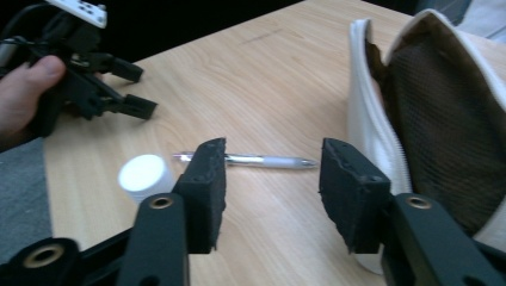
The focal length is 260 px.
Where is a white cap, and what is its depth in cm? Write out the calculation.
Position in the image: (144, 176)
Edge pixels: (121, 185), (168, 169)
Size in the image = √((168 − 121)² + (185 − 169)²) = 50 px
True size ≈ 2.6 cm
Distance from the camera = focal length × true size ÷ size in the image = 260 × 2.6 ÷ 50 = 13.5 cm
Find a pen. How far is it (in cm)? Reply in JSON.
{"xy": [248, 160], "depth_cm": 25.7}
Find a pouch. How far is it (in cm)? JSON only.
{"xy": [427, 101], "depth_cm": 19.5}
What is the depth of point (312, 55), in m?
0.394
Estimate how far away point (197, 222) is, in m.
0.074
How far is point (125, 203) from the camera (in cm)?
24.5
